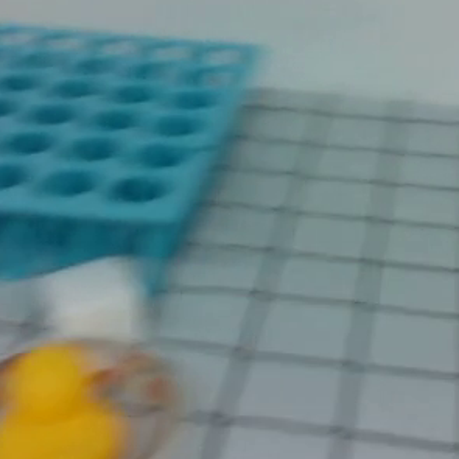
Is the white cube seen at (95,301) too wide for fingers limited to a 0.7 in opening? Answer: yes
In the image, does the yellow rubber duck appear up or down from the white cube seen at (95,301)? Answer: down
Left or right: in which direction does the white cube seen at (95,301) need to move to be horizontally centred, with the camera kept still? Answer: right
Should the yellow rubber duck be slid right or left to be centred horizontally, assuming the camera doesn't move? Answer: right
